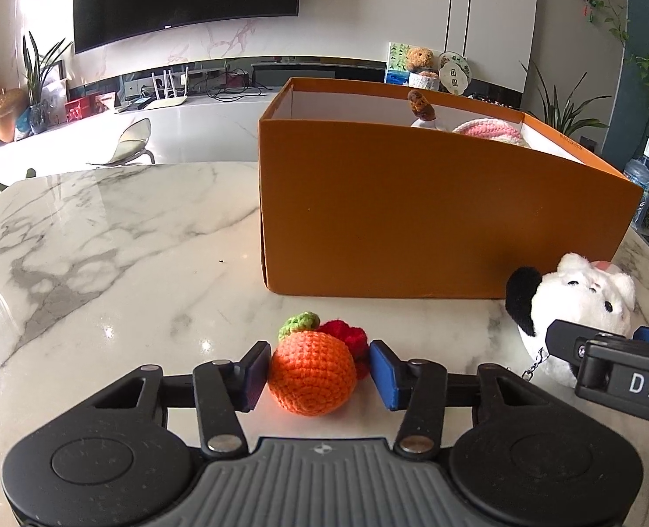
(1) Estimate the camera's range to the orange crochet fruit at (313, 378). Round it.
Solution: It's 5 inches away.
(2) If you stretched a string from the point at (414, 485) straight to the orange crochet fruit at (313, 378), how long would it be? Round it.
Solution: That's roughly 3 inches.
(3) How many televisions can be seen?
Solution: Just one
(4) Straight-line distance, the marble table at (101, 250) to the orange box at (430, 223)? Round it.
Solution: ~11 inches
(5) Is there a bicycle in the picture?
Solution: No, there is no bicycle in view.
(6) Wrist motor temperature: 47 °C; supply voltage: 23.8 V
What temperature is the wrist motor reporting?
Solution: The wrist motor is reporting 47 °C.
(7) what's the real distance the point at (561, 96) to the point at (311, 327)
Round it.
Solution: approx 82 inches
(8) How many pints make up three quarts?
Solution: Three quarts is six pints.
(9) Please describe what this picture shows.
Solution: A gripper reaches toward an orange crocheted fruit on a marble table, with a brown-orange box and a white plush toy nearby and a television on the wall behind.
